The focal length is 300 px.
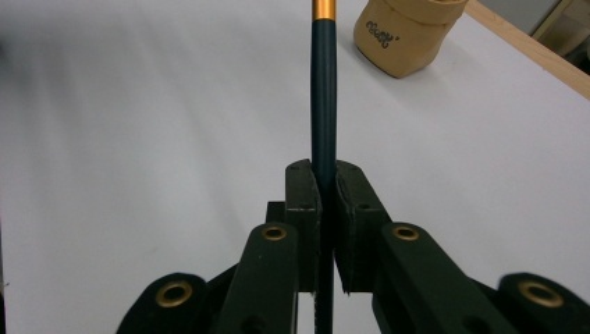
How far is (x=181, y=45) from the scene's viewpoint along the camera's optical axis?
285 millimetres

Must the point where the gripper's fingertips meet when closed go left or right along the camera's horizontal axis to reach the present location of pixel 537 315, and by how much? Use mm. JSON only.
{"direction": "right", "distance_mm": 31}

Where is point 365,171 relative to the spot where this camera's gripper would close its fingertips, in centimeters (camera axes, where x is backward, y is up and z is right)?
(-11.6, 0.5, 4.5)

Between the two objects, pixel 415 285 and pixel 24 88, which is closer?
pixel 415 285

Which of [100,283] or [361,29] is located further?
[361,29]

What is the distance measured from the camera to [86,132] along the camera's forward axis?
0.22 metres

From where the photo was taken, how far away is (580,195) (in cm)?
24.1

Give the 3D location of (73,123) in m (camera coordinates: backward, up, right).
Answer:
(-0.220, 0.033, -0.162)

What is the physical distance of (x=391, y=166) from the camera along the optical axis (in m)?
0.23

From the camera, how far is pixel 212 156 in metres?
0.22

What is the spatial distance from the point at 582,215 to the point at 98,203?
0.35 meters

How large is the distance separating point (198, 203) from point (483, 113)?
0.876 ft

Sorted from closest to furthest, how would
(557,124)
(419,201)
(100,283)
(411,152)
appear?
(100,283) → (419,201) → (411,152) → (557,124)

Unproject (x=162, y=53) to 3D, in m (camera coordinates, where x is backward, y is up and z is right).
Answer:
(-0.275, 0.105, -0.120)

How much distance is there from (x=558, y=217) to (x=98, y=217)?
0.32 metres

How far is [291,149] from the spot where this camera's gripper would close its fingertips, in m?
0.12

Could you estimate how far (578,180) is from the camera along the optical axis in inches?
9.84

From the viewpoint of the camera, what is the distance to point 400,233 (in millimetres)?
69

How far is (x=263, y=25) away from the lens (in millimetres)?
320

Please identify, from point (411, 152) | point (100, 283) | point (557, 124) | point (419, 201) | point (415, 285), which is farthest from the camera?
point (557, 124)

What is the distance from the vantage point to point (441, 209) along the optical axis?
8.55 inches

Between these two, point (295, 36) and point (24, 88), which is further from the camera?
point (295, 36)

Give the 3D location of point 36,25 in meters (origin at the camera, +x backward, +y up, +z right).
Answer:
(-0.275, 0.130, -0.235)

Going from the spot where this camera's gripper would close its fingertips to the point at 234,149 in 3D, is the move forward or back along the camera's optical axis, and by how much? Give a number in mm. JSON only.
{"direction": "forward", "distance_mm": 113}

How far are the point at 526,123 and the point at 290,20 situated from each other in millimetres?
259

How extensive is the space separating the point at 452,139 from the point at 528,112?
0.337 ft

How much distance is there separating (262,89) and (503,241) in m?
0.22
